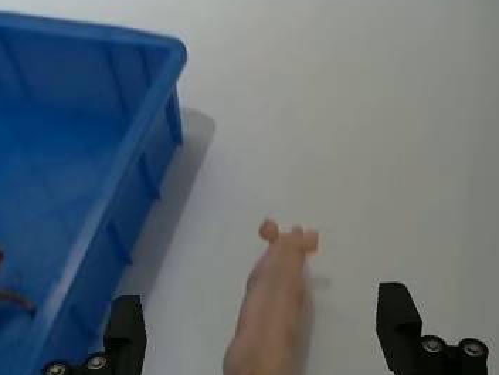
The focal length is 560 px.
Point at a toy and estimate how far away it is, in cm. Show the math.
Pixel: (261, 355)
Edges: (239, 314), (301, 325)
Size in pixels = √((301 − 239)² + (325 − 314)²) = 63 px
Real size ≈ 3.0 cm
Depth = focal length × real size ÷ size in pixels = 560 × 3.0 ÷ 63 = 26.7 cm
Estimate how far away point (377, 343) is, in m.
0.291
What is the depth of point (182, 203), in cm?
35.0
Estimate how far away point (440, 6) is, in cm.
46.8
